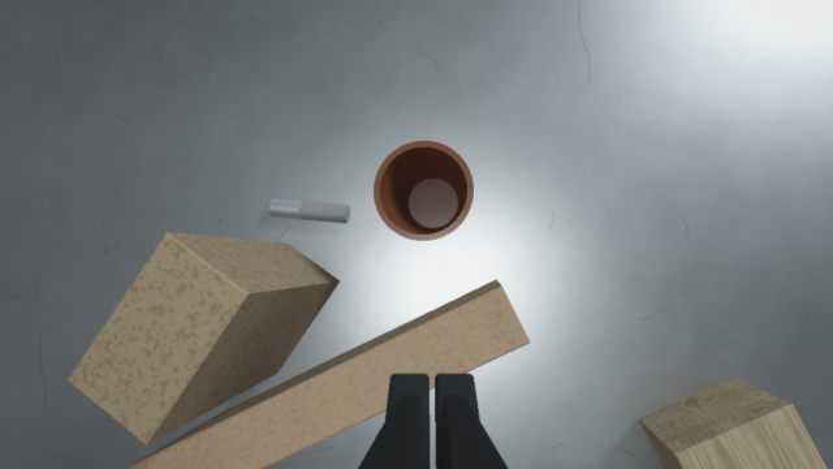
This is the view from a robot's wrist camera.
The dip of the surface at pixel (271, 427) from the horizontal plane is 0°.
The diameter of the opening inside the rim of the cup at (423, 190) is 0.04 m.
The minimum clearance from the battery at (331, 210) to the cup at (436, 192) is 0.03 m.
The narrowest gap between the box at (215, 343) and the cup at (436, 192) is 0.04 m.
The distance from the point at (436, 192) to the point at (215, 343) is 0.15 m.
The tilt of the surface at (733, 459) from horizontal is 0°.
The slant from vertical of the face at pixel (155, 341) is 90°.
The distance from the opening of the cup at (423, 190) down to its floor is 0.05 m.
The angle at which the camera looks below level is 82°.
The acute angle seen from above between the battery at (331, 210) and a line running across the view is 5°.
